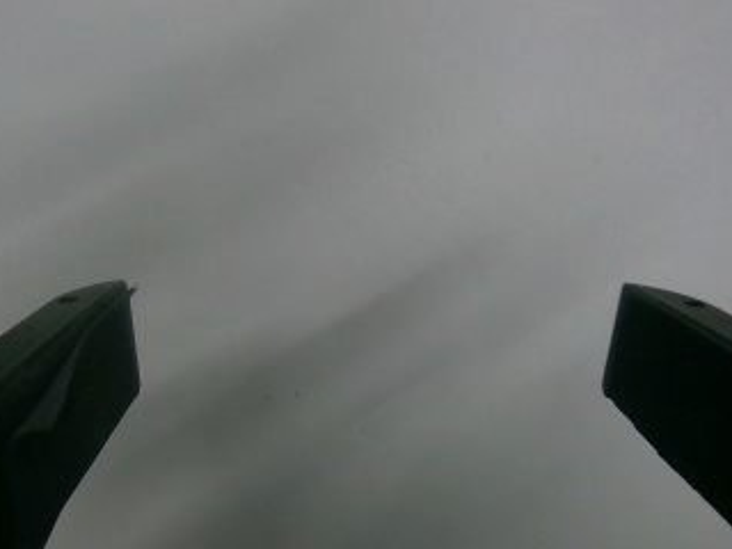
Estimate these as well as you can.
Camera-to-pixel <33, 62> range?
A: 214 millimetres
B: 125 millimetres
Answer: B
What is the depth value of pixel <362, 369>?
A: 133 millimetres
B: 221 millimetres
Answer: A
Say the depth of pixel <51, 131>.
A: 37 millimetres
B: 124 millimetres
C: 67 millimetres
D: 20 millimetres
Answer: B
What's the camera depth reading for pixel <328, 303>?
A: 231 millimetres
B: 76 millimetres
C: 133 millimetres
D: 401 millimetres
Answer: C
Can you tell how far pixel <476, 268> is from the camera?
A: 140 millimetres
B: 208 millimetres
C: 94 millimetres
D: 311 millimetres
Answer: A
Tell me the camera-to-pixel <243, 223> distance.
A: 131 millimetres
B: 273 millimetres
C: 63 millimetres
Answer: A
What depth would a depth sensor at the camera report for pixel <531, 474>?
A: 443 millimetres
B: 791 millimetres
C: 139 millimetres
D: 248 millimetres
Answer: C
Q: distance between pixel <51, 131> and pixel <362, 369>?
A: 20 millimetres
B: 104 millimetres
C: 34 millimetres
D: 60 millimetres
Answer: B
